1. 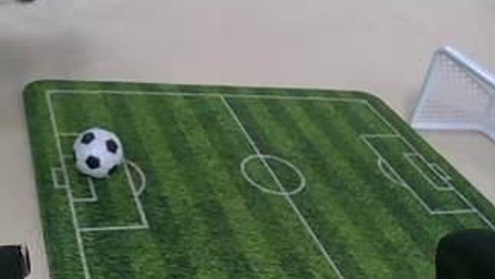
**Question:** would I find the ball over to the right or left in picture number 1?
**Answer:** Left.

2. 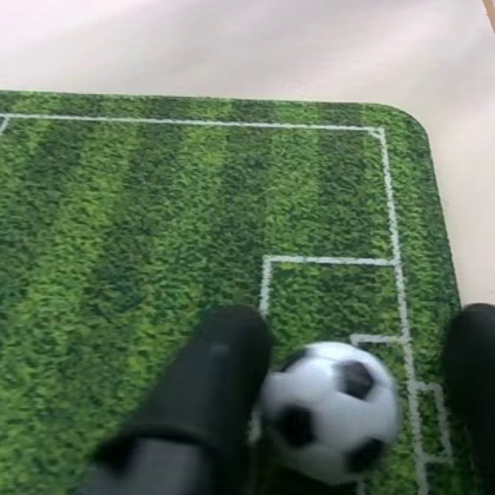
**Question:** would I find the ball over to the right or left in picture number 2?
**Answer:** Right.

